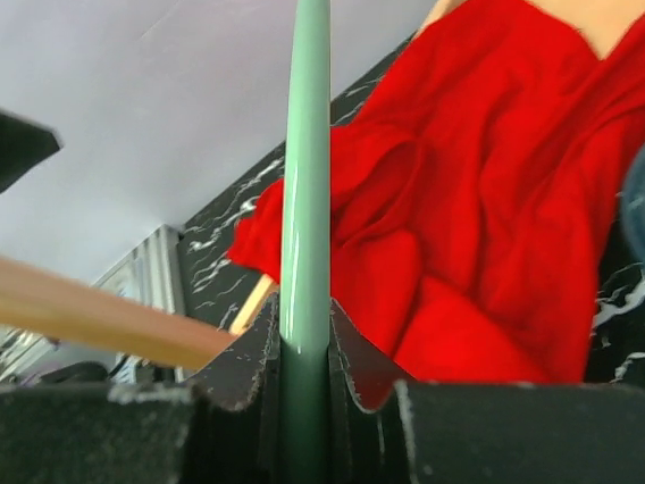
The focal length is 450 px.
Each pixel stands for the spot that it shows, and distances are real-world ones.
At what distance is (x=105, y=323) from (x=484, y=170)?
325 mm

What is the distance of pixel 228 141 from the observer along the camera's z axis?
2.048 feet

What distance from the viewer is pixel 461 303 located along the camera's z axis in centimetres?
32.9

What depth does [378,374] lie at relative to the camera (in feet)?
0.268

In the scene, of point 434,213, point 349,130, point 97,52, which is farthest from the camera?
point 97,52

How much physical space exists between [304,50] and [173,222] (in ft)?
2.066

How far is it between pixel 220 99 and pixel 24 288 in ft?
1.377

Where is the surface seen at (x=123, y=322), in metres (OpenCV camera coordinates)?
(-0.113, 0.045, 0.247)

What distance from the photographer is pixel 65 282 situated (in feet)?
0.787

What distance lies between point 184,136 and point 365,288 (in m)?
0.356

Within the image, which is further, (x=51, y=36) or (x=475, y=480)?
(x=51, y=36)

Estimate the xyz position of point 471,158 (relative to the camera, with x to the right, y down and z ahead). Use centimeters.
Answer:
(13.5, -7.6, 40.6)

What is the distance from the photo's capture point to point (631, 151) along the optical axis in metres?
0.321

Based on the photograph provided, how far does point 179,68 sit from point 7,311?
0.410 m

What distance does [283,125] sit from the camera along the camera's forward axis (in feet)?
2.055

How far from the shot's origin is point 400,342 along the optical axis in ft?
1.160

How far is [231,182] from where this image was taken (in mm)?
679

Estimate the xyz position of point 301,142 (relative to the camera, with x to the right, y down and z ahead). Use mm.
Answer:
(-6, -27, 122)

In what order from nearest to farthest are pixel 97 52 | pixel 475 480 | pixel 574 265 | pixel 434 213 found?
1. pixel 475 480
2. pixel 574 265
3. pixel 434 213
4. pixel 97 52

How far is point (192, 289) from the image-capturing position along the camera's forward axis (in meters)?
0.619

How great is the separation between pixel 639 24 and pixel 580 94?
0.058 metres

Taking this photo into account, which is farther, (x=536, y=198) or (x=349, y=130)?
(x=349, y=130)

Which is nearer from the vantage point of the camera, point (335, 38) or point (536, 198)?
point (536, 198)
